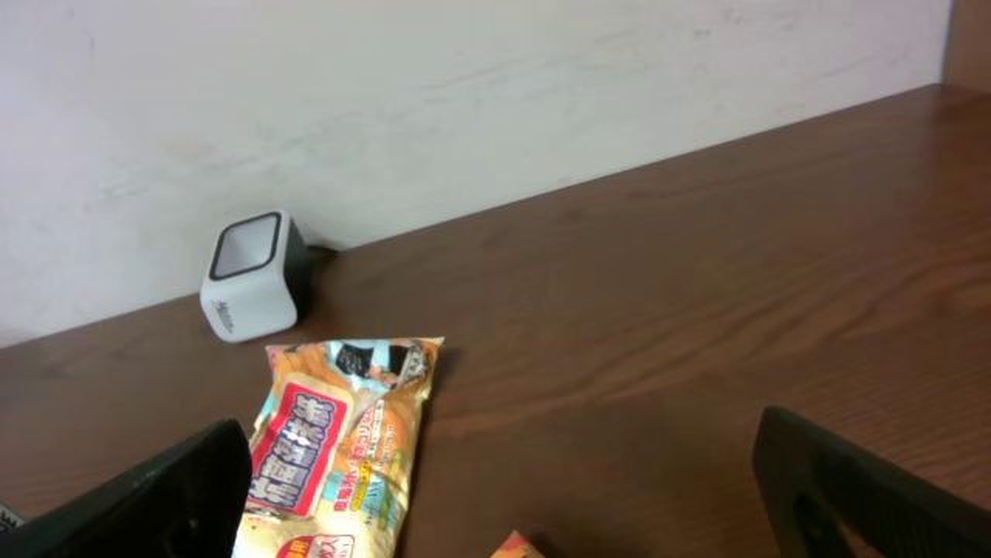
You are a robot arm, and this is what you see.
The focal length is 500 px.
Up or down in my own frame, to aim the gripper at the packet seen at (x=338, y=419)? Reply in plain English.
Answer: To aim directly at the packet seen at (x=338, y=419), the end effector must shift, in its own frame, down.
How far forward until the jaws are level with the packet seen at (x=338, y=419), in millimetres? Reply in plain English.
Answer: Along the gripper's pointing direction, the packet seen at (x=338, y=419) lies ahead of the fingertips by 176 mm.
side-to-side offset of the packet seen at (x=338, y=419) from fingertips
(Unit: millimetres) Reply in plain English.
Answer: Compared with the fingertips, the packet seen at (x=338, y=419) sits off to the side by 96 mm to the left.
